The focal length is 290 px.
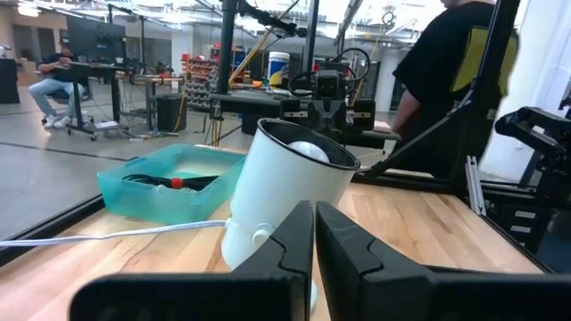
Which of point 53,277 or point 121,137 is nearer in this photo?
point 53,277

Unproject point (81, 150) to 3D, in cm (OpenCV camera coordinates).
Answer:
(-187.4, -11.8, 259.7)

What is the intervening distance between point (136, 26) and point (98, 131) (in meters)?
1.60

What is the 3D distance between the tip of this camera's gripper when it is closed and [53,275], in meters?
0.32

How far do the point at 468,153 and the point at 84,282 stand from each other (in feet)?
2.50

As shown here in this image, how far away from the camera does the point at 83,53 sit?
10.656ft

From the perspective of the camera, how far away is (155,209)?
40.9 centimetres

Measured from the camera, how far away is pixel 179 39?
12.398 feet

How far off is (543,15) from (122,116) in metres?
4.56

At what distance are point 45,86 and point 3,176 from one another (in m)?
1.47

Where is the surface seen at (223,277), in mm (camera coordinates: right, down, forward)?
(-8, 14, 35)

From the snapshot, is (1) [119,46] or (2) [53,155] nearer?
(2) [53,155]

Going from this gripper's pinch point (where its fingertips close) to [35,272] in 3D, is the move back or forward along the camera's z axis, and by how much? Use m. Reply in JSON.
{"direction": "forward", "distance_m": 0.180}

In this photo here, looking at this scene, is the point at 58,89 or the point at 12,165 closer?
the point at 12,165

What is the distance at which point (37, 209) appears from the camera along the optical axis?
1.79m

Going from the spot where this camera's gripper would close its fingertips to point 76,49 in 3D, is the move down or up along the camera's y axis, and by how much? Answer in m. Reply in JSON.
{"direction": "up", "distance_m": 1.292}

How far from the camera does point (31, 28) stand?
358.5cm

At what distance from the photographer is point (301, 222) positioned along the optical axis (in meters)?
0.08

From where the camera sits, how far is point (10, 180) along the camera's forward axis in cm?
206.0

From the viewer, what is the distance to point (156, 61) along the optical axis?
3.85m

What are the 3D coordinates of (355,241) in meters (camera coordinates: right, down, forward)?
(0.017, 0.020, 0.072)

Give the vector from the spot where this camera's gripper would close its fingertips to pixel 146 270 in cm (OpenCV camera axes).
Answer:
(-16.0, 9.5, 19.4)

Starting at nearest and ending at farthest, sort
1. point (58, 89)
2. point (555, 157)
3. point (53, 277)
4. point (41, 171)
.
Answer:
1. point (53, 277)
2. point (555, 157)
3. point (41, 171)
4. point (58, 89)

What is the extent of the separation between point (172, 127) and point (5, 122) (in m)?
1.68

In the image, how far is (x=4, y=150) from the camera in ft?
8.12

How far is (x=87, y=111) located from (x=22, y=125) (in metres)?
0.65

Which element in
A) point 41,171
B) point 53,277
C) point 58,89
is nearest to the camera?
point 53,277
